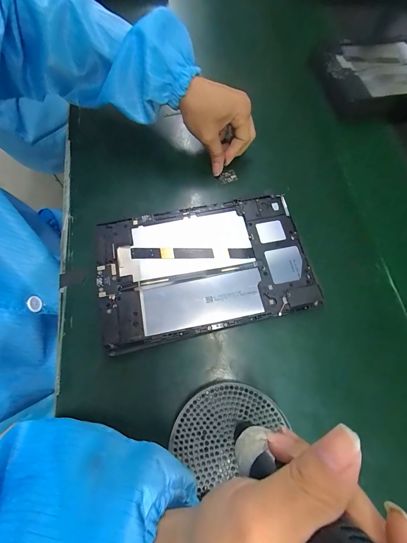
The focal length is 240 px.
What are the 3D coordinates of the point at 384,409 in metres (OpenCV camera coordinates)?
(0.189, 0.144, 0.253)

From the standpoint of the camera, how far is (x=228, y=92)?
0.28 metres

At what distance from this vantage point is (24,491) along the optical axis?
0.625 ft

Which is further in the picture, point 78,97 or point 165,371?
point 78,97

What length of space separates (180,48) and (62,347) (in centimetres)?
35.0

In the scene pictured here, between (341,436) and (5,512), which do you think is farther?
(5,512)

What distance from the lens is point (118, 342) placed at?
0.815 feet

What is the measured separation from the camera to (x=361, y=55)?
0.41 m

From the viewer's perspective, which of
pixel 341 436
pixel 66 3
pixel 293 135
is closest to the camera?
pixel 341 436

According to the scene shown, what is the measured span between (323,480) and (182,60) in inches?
14.45

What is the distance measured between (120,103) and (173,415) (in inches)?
13.90

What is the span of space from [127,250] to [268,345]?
7.73 inches

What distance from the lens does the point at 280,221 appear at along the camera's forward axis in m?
0.30

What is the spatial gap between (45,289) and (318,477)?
328mm

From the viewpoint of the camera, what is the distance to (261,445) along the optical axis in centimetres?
15.2

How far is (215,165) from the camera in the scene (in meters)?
0.33

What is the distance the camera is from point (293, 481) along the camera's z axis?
10.4cm

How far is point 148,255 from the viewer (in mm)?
281

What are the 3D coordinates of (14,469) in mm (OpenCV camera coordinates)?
(-165, 173, 212)

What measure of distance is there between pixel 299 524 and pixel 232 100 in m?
0.34

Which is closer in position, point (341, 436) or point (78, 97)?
point (341, 436)

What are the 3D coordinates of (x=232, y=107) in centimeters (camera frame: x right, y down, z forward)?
(3.3, -18.6, 27.5)

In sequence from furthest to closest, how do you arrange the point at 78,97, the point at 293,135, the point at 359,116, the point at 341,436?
1. the point at 293,135
2. the point at 359,116
3. the point at 78,97
4. the point at 341,436
